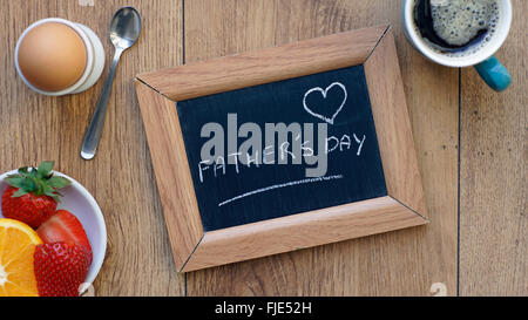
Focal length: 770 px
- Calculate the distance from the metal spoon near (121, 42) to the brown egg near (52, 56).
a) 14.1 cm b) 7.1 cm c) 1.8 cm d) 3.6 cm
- b) 7.1 cm
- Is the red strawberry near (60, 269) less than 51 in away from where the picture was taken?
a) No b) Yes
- b) Yes
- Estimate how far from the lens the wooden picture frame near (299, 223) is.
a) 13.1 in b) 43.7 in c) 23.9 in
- c) 23.9 in
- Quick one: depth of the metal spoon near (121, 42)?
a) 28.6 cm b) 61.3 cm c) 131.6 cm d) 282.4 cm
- b) 61.3 cm
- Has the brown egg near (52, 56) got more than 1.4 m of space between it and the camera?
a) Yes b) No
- b) No
